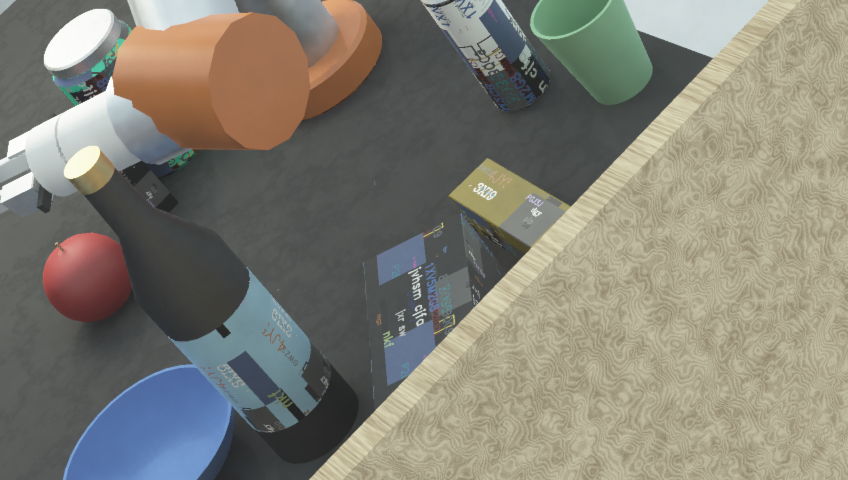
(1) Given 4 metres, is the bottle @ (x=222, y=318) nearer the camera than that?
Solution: Yes
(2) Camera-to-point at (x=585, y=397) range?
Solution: 1.17 metres
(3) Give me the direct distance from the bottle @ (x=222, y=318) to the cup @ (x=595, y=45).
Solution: 0.37 metres
